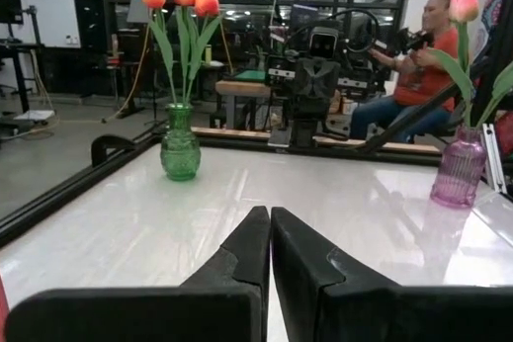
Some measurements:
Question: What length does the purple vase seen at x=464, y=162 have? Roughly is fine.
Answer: approx. 131 millimetres

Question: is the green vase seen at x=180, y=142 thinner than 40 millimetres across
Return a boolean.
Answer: false

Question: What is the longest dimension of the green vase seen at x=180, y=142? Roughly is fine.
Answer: approx. 136 millimetres

